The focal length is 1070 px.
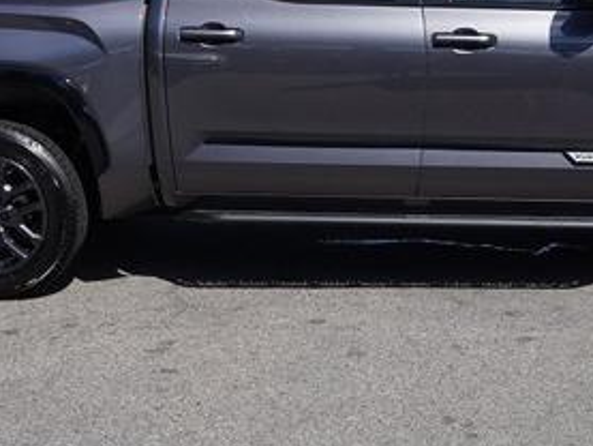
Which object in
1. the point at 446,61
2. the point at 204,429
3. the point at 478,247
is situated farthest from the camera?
the point at 478,247

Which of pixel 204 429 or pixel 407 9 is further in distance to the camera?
pixel 407 9

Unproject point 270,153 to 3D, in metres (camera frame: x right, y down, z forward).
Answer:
(-0.12, -0.34, 5.12)

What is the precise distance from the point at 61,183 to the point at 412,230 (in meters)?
1.71

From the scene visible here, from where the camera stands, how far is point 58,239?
527 cm

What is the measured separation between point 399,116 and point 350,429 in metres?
1.72

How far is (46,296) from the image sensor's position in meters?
5.47

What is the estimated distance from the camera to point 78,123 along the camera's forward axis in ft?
17.0

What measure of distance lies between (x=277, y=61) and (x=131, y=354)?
1476 mm

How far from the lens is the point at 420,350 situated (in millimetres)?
4540

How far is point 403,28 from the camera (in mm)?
4917

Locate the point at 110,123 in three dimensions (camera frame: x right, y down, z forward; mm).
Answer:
(-884, -479, 5135)

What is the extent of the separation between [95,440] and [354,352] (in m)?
1.21

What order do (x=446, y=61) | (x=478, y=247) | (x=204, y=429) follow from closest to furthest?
(x=204, y=429) → (x=446, y=61) → (x=478, y=247)

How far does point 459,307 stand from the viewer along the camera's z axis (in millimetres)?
5088

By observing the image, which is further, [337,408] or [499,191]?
[499,191]

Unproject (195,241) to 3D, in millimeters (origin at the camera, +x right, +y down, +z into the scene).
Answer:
(-605, 103, 6570)

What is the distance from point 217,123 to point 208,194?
0.38 meters

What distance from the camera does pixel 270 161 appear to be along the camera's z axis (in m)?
5.12

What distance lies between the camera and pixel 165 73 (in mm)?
5034

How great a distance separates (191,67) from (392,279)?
5.03 ft

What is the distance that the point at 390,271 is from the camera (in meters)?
5.73
